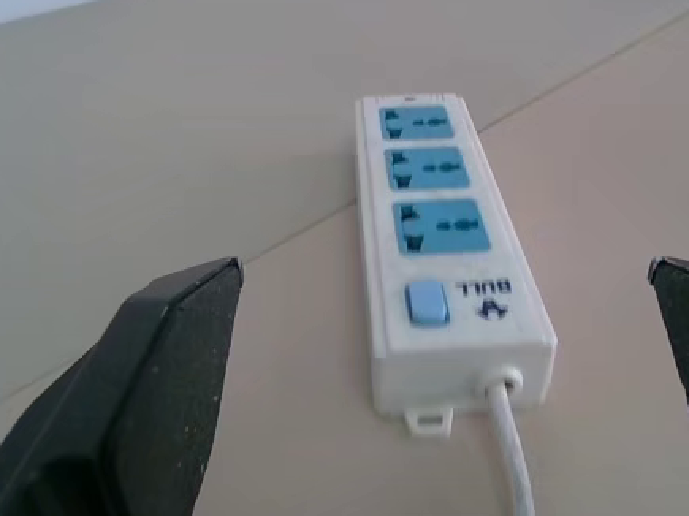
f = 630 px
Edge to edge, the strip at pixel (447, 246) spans 55 millimetres.
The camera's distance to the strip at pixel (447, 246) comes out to 223 millimetres.
